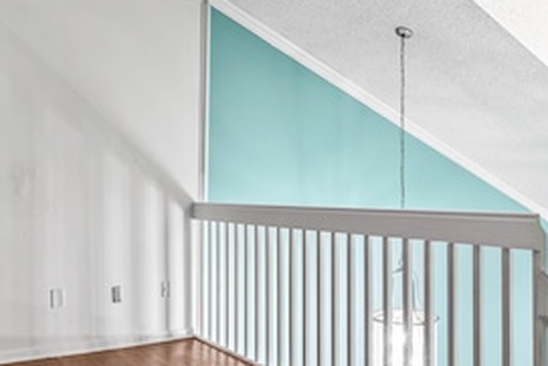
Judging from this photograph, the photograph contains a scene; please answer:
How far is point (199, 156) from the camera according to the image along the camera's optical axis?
4366 mm

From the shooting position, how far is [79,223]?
3922 mm

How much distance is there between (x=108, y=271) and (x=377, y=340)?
71.9 inches

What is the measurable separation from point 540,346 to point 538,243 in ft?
1.17

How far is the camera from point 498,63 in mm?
3803

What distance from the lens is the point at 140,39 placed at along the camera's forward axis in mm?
4145

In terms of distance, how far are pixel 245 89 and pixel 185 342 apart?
1.81m

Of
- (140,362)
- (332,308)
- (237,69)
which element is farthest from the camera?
(237,69)

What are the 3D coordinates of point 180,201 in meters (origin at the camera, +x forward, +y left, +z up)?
(4.32, 0.63, -0.12)

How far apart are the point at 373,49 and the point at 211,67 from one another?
3.72 feet

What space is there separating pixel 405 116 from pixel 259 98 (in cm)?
129

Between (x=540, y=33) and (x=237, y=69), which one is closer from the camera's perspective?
(x=540, y=33)

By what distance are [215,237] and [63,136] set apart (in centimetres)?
115

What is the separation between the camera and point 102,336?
3.99m

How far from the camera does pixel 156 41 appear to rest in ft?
13.8

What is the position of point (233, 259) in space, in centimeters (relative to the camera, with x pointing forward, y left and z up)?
(396, 25, -48)

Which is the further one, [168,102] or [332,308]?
[168,102]

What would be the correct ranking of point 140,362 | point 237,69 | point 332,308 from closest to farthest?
point 332,308 → point 140,362 → point 237,69

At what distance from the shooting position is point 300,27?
443 cm

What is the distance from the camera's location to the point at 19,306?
3718 mm

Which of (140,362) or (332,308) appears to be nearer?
(332,308)

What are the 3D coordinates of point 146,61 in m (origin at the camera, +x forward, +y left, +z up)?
(4.17, 0.84, 0.80)

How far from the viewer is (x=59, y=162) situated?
3.86 meters
